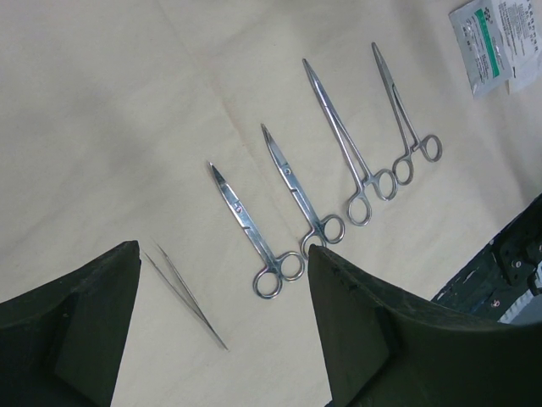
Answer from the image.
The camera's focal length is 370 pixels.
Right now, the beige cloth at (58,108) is 0.172 meters from the gripper tips.
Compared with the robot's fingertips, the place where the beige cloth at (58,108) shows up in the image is higher.
